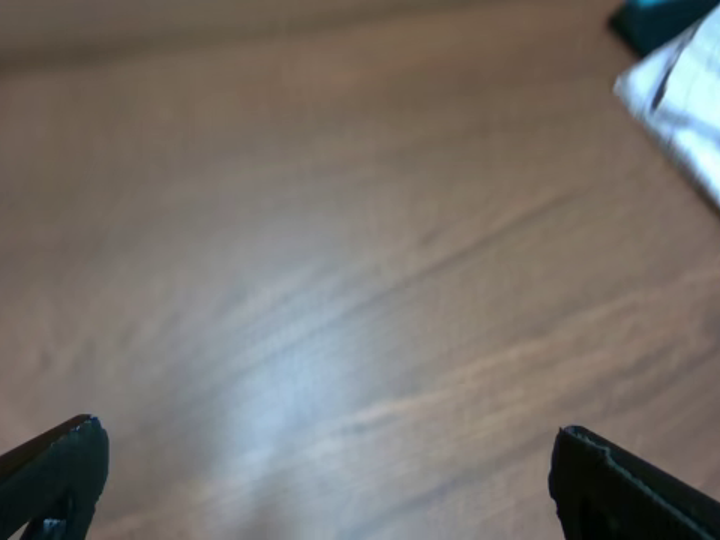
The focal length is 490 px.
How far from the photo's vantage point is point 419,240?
0.444m

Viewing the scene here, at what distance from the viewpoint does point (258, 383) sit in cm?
36.3

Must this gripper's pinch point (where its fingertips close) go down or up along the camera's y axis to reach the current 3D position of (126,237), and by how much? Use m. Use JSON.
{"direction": "up", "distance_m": 0.060}

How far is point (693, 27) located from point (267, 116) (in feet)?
1.803

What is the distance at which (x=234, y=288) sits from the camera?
38.4cm

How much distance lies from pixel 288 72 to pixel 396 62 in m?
0.118

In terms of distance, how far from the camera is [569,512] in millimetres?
91

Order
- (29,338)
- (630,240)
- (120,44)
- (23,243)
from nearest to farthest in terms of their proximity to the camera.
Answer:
1. (29,338)
2. (23,243)
3. (120,44)
4. (630,240)

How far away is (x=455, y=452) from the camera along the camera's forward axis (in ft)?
1.259

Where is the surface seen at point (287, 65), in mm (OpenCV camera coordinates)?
(-73, -202, 477)

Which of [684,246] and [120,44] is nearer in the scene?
[120,44]

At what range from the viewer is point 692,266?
51.7cm

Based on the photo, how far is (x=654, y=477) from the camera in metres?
0.073

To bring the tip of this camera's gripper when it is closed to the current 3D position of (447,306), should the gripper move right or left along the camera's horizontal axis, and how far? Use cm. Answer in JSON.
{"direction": "right", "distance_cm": 8.1}

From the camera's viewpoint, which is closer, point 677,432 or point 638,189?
point 677,432

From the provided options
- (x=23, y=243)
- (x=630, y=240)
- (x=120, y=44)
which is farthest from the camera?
(x=630, y=240)

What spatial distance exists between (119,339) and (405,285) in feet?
0.761

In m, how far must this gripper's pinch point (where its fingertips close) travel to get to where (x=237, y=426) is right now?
0.278

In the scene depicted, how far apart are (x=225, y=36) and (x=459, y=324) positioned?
0.354 m

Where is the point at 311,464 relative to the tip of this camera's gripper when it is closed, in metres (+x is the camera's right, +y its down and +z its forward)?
(-0.030, 0.108, 0.258)

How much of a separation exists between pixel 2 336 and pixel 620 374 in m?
0.503

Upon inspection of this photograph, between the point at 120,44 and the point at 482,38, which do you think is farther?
the point at 482,38

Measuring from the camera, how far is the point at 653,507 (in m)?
0.069

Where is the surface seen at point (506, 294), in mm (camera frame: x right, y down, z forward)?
(131, 22, 447)

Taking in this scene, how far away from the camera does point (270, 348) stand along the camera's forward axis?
14.75 inches

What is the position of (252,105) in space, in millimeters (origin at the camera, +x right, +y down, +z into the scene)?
(-101, -153, 450)

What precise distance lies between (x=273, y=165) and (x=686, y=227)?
1.437 ft
